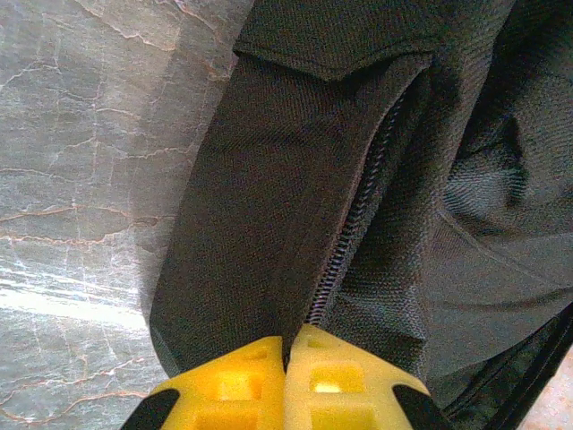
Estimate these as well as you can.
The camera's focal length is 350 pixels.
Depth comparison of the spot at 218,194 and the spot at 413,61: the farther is the spot at 218,194.
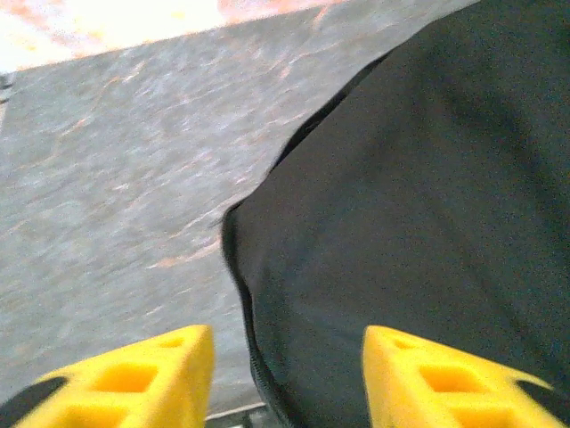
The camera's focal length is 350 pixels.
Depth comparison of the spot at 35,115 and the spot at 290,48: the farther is the spot at 35,115.
